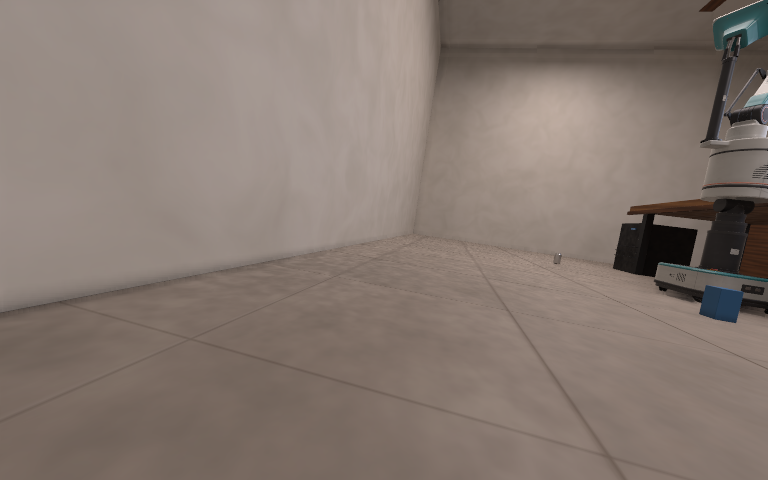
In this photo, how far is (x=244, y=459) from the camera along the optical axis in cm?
26.6

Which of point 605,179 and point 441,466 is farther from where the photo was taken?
point 605,179

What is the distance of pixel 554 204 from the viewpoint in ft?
16.236

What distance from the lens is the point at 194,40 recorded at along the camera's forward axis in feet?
2.314

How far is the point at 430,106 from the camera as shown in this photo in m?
5.139

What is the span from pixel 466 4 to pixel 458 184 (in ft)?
8.732

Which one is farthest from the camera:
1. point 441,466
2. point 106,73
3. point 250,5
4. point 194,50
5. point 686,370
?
point 250,5

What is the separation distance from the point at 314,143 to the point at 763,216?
374.4cm

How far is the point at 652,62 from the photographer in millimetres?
4538

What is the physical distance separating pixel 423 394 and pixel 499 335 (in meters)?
0.354

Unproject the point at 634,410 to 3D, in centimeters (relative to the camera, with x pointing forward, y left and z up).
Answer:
(44.2, -38.8, -26.4)

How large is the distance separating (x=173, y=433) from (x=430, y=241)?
3.692 meters

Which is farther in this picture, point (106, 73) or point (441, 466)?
point (106, 73)

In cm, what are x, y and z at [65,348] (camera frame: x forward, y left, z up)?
(39.4, 44.0, -15.0)

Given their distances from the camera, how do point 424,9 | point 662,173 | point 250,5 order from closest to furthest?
1. point 250,5
2. point 424,9
3. point 662,173

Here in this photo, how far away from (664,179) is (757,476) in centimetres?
599.3

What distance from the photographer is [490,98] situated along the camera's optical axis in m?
5.102

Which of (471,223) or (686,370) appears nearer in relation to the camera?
(686,370)

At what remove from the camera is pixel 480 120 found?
515.7 centimetres

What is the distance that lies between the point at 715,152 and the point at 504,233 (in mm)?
3397

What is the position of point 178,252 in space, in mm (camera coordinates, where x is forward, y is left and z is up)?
(753, 542, -33)

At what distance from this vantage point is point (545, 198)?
4976 millimetres

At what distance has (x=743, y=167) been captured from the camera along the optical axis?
5.440 ft
